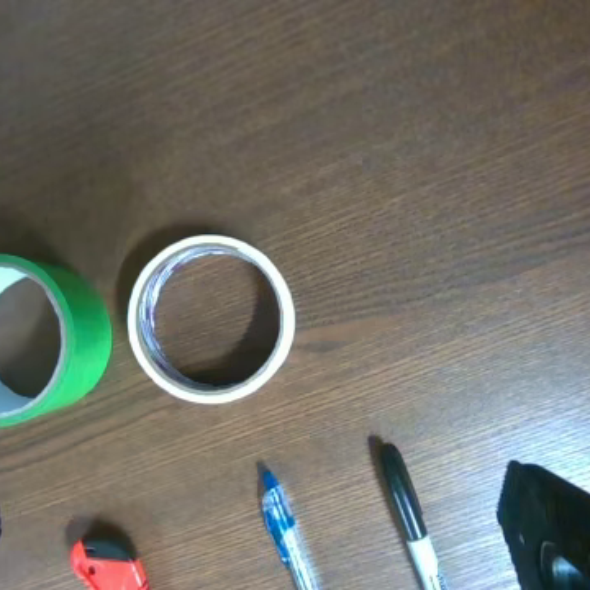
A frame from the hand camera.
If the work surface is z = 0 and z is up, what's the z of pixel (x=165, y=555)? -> Its height is 0.0 centimetres.
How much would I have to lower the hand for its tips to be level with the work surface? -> The tips are 21.1 centimetres up.
